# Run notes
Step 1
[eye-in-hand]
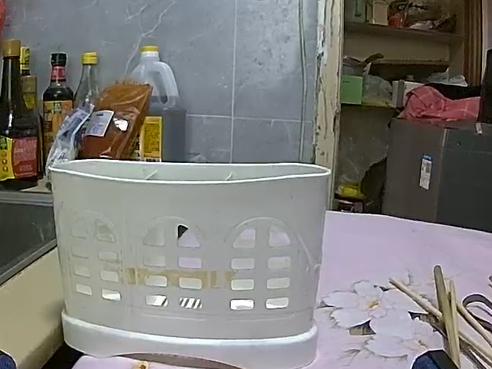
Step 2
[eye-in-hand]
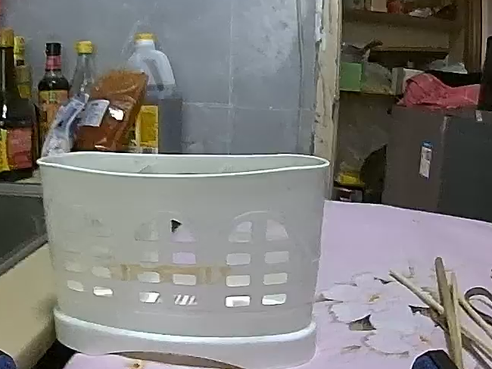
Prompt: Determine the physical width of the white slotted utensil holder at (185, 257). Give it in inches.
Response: about 6.8 inches

